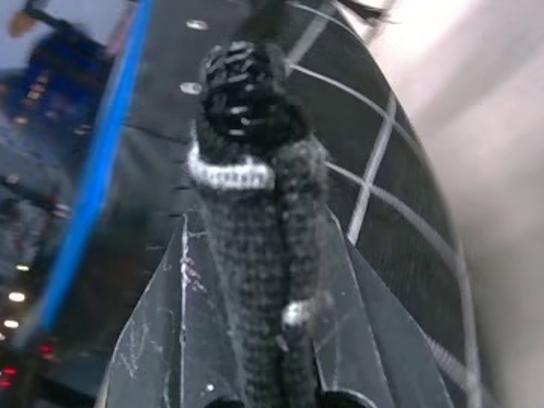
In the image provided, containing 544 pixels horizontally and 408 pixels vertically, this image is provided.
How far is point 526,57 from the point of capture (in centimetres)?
26.3

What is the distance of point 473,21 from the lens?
31.1 cm

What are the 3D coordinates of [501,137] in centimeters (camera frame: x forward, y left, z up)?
(25.3, -9.1, 2.7)

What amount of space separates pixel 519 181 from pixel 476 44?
0.096m

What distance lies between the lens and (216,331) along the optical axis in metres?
0.067

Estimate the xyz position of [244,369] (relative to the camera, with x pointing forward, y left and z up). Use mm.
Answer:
(61, 3, -17)

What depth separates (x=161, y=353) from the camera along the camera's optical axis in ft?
0.213

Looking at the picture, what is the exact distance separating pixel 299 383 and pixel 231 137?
0.025 meters

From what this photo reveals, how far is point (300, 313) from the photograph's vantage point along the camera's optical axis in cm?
5.9

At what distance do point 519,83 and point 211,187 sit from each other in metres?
0.234

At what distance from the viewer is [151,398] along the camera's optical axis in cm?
6.1

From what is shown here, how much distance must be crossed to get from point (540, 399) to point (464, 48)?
0.593 feet

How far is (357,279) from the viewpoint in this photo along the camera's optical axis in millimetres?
75

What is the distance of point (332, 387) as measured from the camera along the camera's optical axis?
2.45 inches

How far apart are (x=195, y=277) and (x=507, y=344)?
0.517 feet

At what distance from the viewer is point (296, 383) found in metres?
0.060

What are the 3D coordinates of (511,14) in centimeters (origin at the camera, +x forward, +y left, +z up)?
(28.7, -10.9, 8.8)

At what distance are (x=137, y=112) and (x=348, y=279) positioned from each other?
1.195ft
